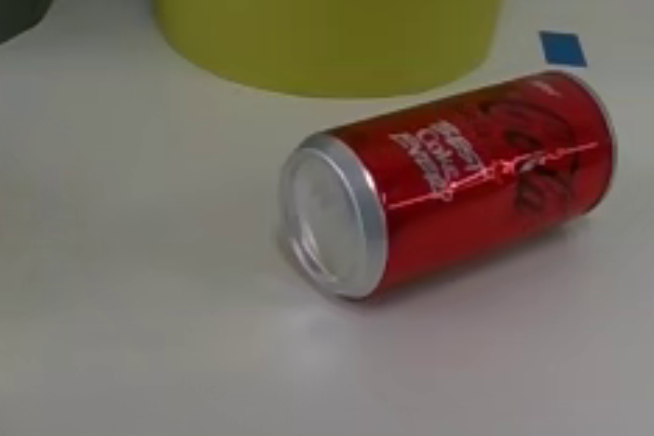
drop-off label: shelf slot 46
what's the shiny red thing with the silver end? a coca-cola can
Not the length, the width: how wide is the red can at <454, 180>? 5.1 cm
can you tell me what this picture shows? a red coke can lies on its side on a pale surface, with part of a rounded yellow-green object behind it and a small blue patch nearby.
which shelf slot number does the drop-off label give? the label says shelf slot 46.
What is the longest measurement of the red can at <454, 180>? 11.6 cm
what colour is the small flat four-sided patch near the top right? blue
